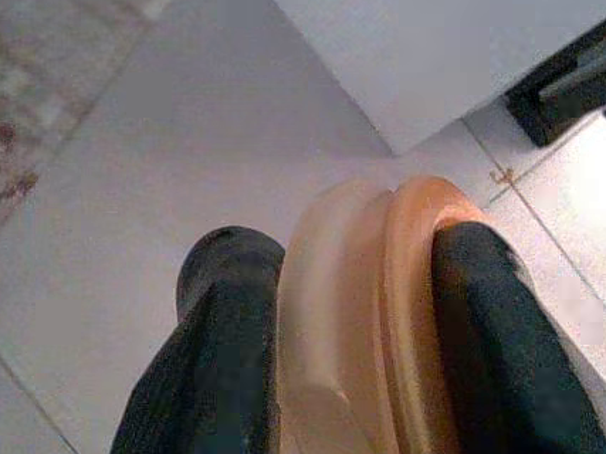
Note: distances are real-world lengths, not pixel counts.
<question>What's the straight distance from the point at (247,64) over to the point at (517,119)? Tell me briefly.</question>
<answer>It comes to 31.7cm.</answer>
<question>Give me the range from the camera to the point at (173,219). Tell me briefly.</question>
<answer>Roughly 65.3cm from the viewpoint.</answer>
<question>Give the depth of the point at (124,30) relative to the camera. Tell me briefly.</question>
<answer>The camera is 65.6cm from the point at (124,30).</answer>
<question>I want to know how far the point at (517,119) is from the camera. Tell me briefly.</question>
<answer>That's 66.0cm.</answer>
